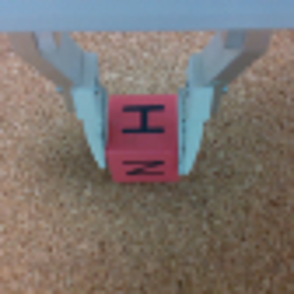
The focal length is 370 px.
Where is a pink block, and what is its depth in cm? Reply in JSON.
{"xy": [141, 145], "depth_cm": 17.8}
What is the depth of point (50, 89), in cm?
23.3
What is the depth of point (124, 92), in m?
0.228
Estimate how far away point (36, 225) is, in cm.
19.1
